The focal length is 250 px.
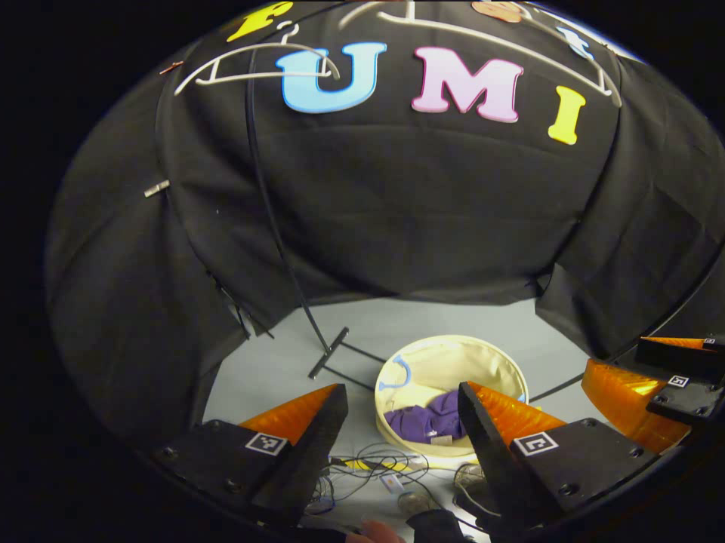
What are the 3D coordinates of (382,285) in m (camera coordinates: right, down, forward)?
(0.047, 0.038, 0.572)

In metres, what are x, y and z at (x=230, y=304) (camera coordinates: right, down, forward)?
(-0.323, 0.087, 0.520)

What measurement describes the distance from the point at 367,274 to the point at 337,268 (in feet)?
0.23

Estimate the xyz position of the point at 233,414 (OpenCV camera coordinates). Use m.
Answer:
(-0.282, 0.323, 0.360)

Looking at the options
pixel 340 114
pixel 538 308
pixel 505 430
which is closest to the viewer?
pixel 505 430

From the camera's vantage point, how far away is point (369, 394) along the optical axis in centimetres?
38.5

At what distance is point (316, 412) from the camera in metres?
0.10

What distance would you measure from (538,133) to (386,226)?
15.16 inches

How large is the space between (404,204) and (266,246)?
305 mm

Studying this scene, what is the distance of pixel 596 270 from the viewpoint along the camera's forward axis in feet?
1.19

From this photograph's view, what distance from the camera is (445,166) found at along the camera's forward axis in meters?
0.38

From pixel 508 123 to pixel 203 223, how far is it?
63.3 cm

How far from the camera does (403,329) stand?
50.7cm

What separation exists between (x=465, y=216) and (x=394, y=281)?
23.5 centimetres

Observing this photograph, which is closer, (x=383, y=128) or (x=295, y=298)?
(x=383, y=128)

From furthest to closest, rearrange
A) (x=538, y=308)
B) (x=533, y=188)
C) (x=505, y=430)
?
(x=538, y=308) → (x=533, y=188) → (x=505, y=430)

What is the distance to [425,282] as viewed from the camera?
0.56m

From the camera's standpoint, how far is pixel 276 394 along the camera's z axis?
1.321 ft

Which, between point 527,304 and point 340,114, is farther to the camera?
point 527,304

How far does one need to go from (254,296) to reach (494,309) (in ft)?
1.86

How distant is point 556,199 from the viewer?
1.279ft

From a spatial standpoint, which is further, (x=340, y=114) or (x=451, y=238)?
(x=451, y=238)

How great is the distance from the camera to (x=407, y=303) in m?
0.57
